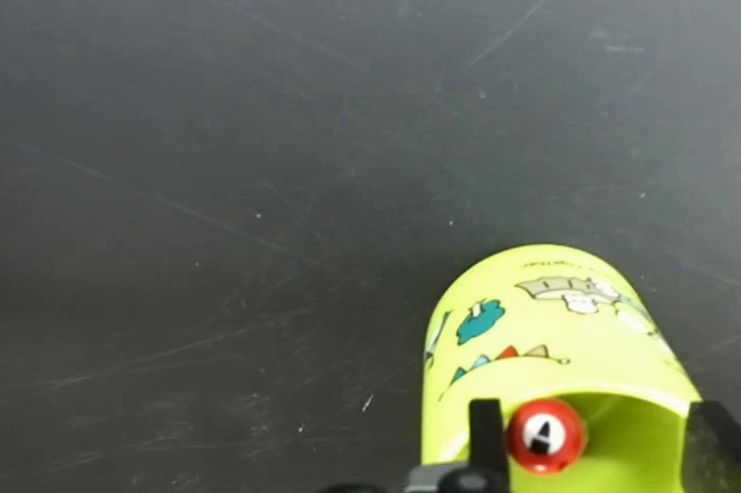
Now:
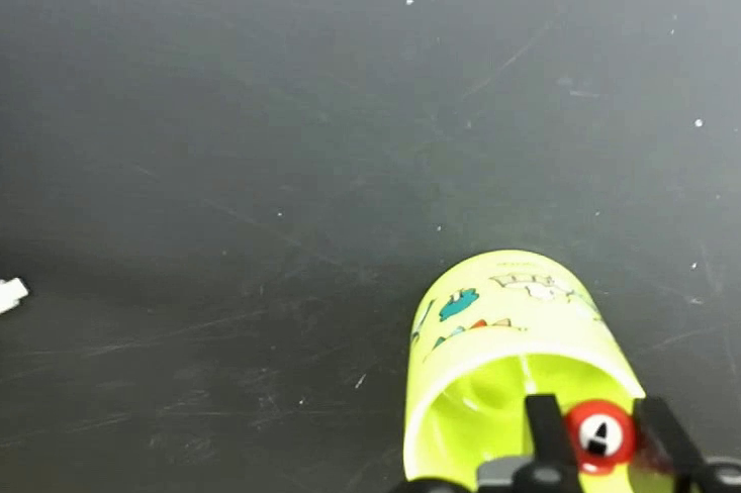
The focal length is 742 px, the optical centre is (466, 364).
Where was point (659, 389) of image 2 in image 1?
[719, 394]
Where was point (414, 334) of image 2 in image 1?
[428, 355]
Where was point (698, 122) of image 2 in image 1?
out of view
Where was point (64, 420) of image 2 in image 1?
[31, 461]
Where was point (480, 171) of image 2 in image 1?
[499, 150]
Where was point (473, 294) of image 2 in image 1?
[497, 308]
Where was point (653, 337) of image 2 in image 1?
[711, 338]
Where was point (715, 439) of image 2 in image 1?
out of view
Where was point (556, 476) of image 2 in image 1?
on the gripper
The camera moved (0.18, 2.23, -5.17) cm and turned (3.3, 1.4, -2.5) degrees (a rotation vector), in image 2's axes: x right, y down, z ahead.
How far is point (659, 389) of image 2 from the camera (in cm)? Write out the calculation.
In image 1: (719, 394)
Lens distortion: small
With the camera's turn undone = (719, 394) rotated by (-3.3, -1.4, 2.5) degrees = (698, 447)
Parallax in y = 447 - 389 = 58 px
Pixels from centre = 447 - 364 = 83 px
Depth = (focal length × move down - pixels from centre × move ahead) / parallax = (742 × 2.23 - 83 × (-5.17)) / 58 = (1654.66 - (-429.11)) / 58 = 2083.77 / 58 = 35.9 cm
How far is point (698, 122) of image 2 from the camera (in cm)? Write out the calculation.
In image 1: out of view, so can't triangulate
Depth by eye ≈ 29.6 cm
